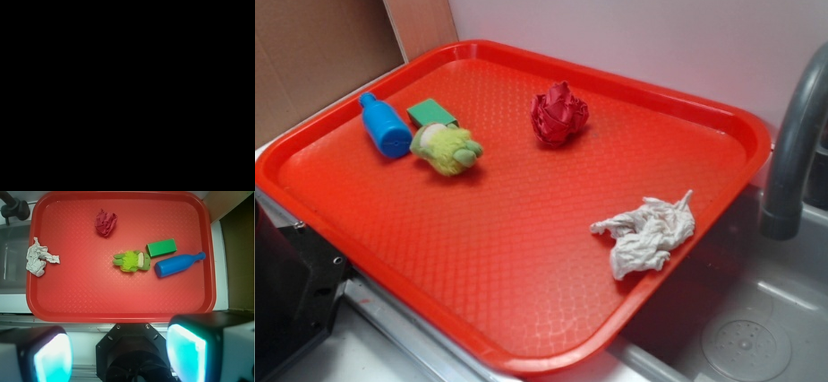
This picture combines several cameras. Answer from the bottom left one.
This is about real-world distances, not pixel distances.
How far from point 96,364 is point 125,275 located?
188 mm

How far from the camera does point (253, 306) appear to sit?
0.742 feet

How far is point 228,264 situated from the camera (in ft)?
0.936

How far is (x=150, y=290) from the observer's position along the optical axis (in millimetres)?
280

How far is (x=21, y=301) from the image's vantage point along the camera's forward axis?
10.58 inches

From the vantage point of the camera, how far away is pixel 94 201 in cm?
28.6

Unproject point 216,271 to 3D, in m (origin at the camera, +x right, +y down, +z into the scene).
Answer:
(0.219, -0.040, 0.290)

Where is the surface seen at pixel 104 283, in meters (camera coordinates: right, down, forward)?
(-0.035, -0.011, 0.276)

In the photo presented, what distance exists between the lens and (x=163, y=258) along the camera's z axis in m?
0.282

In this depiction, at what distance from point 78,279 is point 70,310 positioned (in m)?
0.066

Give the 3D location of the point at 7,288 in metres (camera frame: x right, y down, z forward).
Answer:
(-0.248, 0.001, 0.269)

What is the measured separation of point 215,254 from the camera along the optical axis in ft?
0.960

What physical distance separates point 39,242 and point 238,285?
439mm

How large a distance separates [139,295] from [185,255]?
128mm

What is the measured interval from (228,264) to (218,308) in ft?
0.345

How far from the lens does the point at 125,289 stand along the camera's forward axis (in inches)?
10.92

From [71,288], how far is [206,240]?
31.2cm

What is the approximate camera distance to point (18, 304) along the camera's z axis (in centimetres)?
26.8
